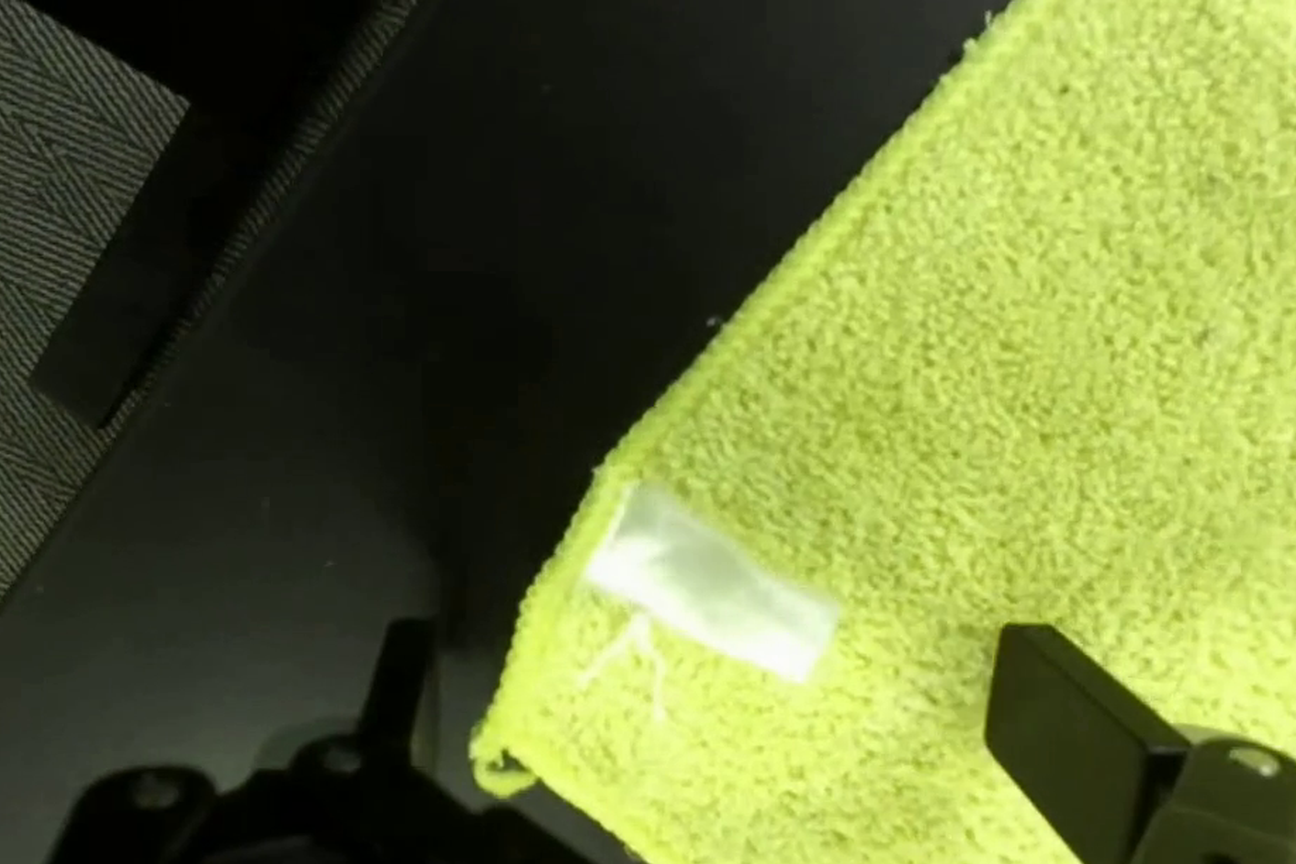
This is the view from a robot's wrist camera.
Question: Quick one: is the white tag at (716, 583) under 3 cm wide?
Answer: Yep.

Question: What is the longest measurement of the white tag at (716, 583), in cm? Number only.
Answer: 3.9

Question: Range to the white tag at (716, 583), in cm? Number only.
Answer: 16.2

